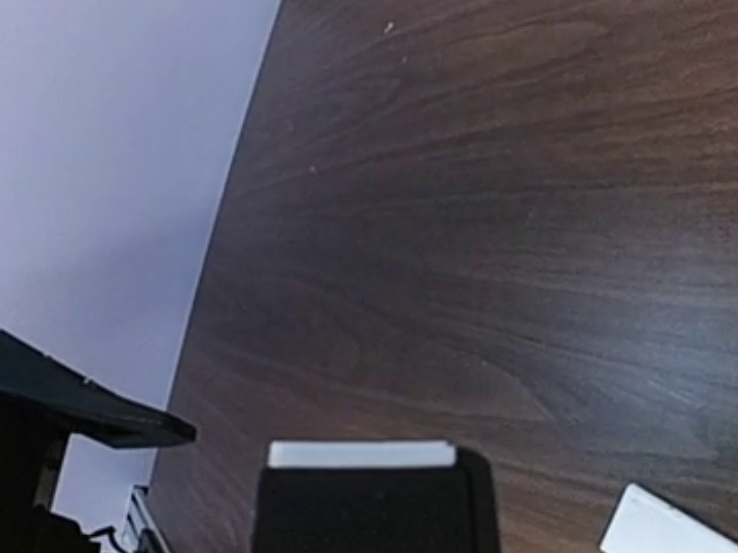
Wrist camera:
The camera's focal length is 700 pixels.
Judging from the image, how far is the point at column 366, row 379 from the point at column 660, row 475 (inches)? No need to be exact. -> 9 in
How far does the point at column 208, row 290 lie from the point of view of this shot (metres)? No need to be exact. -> 0.79 m
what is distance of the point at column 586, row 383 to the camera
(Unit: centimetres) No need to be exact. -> 28 cm
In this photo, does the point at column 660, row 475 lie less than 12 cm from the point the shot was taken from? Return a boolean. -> False
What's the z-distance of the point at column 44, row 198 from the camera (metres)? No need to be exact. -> 0.79 m
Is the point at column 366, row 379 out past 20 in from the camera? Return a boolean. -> False
